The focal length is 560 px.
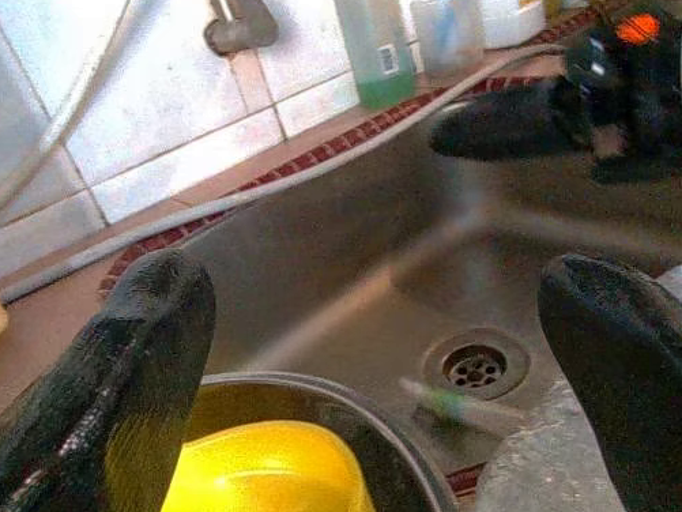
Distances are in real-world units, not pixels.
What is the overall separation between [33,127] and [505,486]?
1.364 feet

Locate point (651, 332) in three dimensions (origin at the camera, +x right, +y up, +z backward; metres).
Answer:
(0.042, -0.010, -0.074)

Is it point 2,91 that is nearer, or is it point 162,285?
point 162,285

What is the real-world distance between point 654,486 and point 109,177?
0.449m

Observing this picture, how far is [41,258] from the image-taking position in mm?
423

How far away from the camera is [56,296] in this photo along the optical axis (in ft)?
1.177

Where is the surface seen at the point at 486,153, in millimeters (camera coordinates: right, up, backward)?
(65, 46, -245)

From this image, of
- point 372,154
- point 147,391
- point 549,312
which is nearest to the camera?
point 147,391

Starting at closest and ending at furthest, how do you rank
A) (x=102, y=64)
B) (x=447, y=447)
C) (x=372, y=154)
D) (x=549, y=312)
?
(x=549, y=312)
(x=447, y=447)
(x=102, y=64)
(x=372, y=154)

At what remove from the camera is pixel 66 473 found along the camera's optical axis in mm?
56

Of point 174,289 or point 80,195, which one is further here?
point 80,195

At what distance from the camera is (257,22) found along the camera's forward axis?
0.434 m

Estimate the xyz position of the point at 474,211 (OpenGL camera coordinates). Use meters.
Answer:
(0.137, 0.045, -0.567)

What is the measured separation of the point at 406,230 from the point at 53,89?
31.9 centimetres

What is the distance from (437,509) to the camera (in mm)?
132

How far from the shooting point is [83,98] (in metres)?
0.419

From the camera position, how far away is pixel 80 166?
1.424ft

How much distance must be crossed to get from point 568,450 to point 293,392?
9.8 centimetres

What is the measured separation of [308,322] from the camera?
48.4cm

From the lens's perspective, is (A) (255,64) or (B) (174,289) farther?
(A) (255,64)

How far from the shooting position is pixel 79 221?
0.439 m

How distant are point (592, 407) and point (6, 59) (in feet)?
1.464

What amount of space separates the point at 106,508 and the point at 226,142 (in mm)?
468
